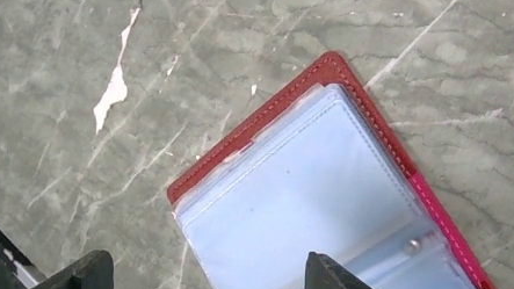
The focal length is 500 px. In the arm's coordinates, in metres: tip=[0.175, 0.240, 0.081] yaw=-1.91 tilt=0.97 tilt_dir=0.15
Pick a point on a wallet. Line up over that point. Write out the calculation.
Wallet: at (309, 185)
Going straight down, the gripper lands at: (302, 239)
Gap right in the picture ≈ 0.003 m
Gap up in the picture ≈ 0.021 m
Picture right, in the arm's axes = (cos(yaw), sin(yaw)) = (cos(-1.91), sin(-1.91)) = (-0.333, -0.943)
Picture up, in the arm's axes = (-sin(yaw), cos(yaw)) = (0.943, -0.333)
Move = gap right × picture right + gap up × picture up = 0.003 × (-0.333, -0.943) + 0.021 × (0.943, -0.333) = (0.019, -0.010) m
Goal = tip + move = (0.175, 0.240) + (0.019, -0.010) = (0.194, 0.230) m
Distance to move = √(0.019² + (-0.010)²) = 0.021 m
Lined up before moving (within 0.02 m)? 0.021 ≥ 0.02, so no
